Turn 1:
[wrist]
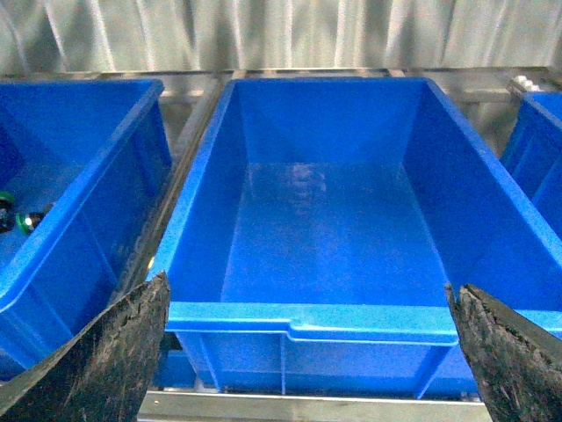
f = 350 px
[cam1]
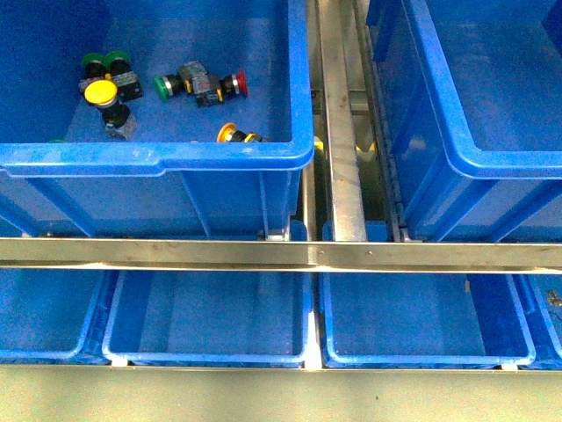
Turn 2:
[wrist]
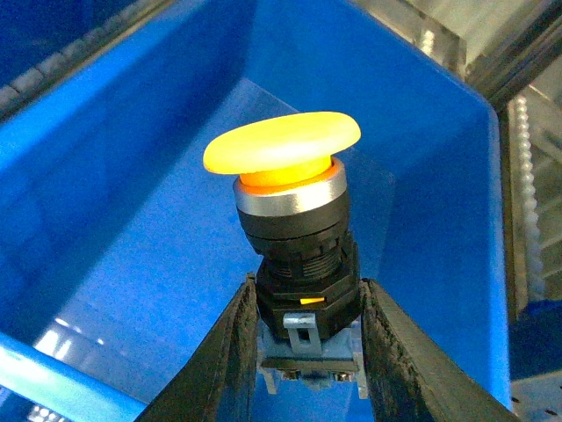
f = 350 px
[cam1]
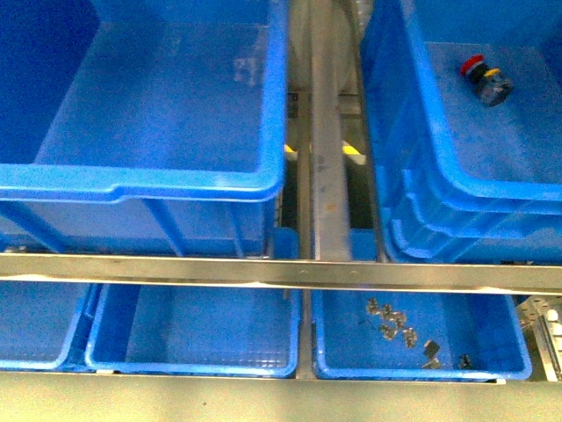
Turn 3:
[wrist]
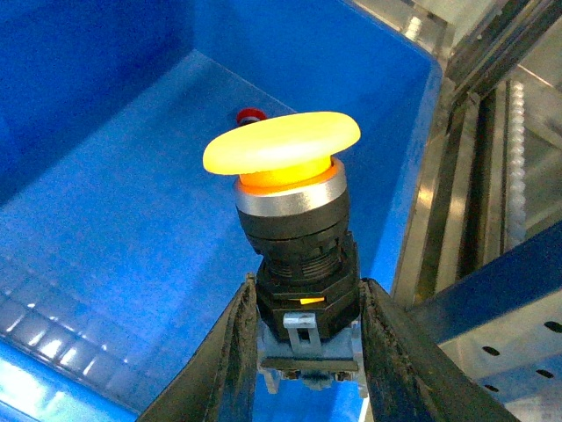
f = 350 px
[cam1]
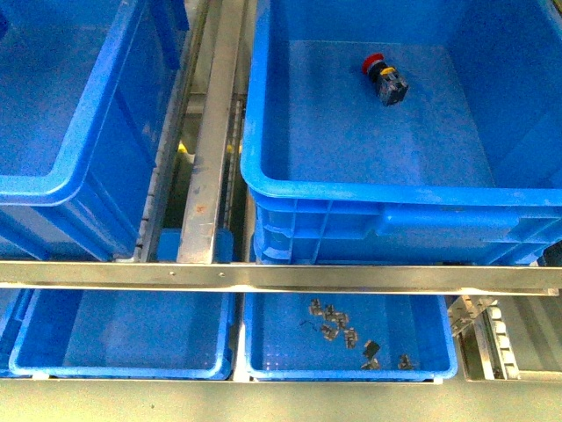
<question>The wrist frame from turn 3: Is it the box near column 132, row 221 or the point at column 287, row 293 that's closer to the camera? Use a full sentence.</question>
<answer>Between the box near column 132, row 221 and the point at column 287, row 293, the lens is nearest to the point at column 287, row 293.</answer>
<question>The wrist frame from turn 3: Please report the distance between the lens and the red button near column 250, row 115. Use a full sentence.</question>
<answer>Relative to the camera, the red button near column 250, row 115 sits at a depth of 47.1cm.</answer>
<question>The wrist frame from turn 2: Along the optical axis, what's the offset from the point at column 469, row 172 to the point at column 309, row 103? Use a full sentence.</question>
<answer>Along the optical axis, the point at column 309, row 103 is offset behind the point at column 469, row 172 by 11.2cm.</answer>
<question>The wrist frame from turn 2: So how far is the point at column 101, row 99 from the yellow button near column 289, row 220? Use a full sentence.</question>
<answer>The 3D distance between the point at column 101, row 99 and the yellow button near column 289, row 220 comes to 19.0cm.</answer>
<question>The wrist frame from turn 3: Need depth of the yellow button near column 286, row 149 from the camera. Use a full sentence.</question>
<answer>The distance between the lens and the yellow button near column 286, row 149 is 7.8cm.</answer>
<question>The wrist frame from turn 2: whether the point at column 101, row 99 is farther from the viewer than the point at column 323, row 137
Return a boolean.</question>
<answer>True</answer>
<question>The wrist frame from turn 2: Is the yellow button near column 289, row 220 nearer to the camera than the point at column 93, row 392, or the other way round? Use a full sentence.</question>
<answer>Of the point at column 93, row 392 and the yellow button near column 289, row 220, the one in front from the camera's view is the yellow button near column 289, row 220.</answer>
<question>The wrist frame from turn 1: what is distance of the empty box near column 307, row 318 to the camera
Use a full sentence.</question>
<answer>Along the camera's viewing axis, the empty box near column 307, row 318 is 25.2cm out.</answer>
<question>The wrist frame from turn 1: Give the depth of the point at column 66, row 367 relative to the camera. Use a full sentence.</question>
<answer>Measured from the camera, the point at column 66, row 367 is 6.7cm away.</answer>
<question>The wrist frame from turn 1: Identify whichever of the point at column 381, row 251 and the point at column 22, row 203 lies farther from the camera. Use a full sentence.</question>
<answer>Of the two, the point at column 381, row 251 and the point at column 22, row 203, the farther is the point at column 22, row 203.</answer>
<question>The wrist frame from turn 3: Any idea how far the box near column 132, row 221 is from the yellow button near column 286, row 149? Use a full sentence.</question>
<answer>The vector from the box near column 132, row 221 to the yellow button near column 286, row 149 has a length of 32.2cm.</answer>
